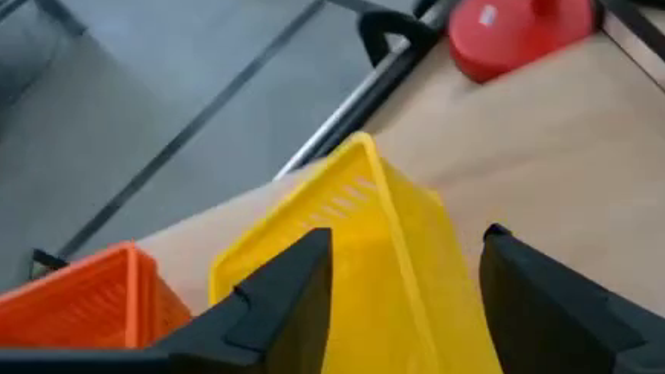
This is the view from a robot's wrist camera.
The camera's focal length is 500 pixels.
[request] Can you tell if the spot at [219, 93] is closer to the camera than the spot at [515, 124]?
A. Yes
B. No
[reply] B
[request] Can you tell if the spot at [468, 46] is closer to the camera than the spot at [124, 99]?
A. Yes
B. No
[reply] A
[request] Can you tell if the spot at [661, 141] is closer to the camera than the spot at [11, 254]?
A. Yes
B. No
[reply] A
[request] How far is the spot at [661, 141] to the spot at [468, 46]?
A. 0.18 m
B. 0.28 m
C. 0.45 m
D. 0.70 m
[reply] B
